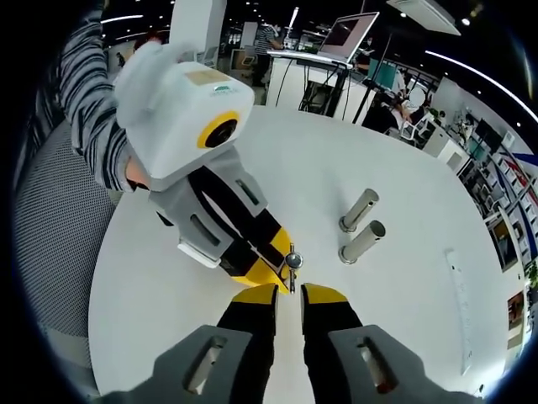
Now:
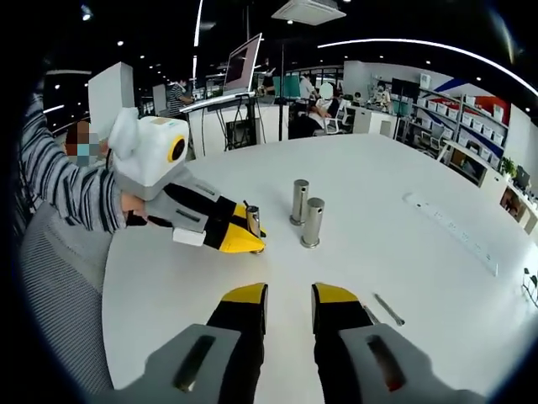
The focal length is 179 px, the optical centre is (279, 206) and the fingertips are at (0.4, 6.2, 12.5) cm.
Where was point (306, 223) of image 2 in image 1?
[356, 239]
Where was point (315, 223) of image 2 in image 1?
[365, 246]
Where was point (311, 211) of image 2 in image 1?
[369, 234]
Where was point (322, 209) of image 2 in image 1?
[380, 238]
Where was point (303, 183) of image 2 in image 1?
[374, 196]
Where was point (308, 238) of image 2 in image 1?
[349, 253]
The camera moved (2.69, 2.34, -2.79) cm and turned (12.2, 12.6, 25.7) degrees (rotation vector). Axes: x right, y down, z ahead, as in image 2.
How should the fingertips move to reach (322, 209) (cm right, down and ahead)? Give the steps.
In image 1: (380, 238)
Lens distortion: significant, but it mostly cancels in the depth
With the camera's turn undone = (380, 238) rotated by (-12.2, -12.6, -25.7) degrees = (348, 236)
Parallax in y = 236 - 209 = 27 px
Pixels from centre = 236 - 206 = 30 px
Depth = (focal length * move down - pixels from centre * move ahead) / parallax = (179 * 2.34 - 30 * (-2.79)) / 27 = (418.86 - (-83.7)) / 27 = 502.56 / 27 = 18.6 cm
Right of the camera = (x - centre x) * depth / focal length = (322 - 279) * 18.6 / 179 = 4.5 cm
Down from the camera = (y - centre y) * depth / focal length = (209 - 206) * 18.6 / 179 = 0.3 cm
From the fingertips = (right, down, depth) - fingertips = (4.5, 0.3, 18.6) - (0.4, 6.2, 12.5) = (4.1, -5.9, 6.1) cm
Between the fingers? no
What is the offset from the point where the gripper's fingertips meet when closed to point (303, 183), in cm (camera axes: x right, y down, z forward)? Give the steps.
In image 1: (374, 196)
Lens distortion: too large to triangulate
Depth: about 23.0 cm
Right of the camera = (x - centre x) * depth / focal length = (303 - 279) * 23.0 / 179 = 3.1 cm
Down from the camera = (y - centre y) * depth / focal length = (183 - 206) * 23.0 / 179 = -3.0 cm
From the fingertips = (right, down, depth) - fingertips = (3.1, -3.0, 23.0) - (0.4, 6.2, 12.5) = (2.7, -9.2, 10.5) cm
Between the fingers? no
